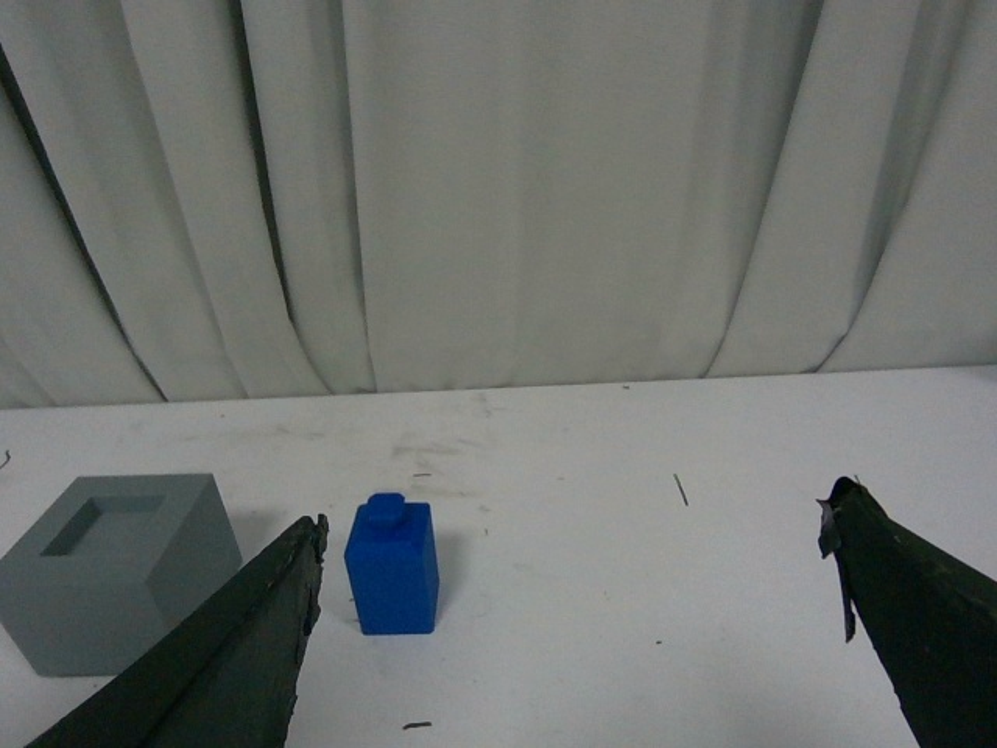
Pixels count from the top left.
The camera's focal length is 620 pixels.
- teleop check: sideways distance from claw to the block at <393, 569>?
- left 69 mm
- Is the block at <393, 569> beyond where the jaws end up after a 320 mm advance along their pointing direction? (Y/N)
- N
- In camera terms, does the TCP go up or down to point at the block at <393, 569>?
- down
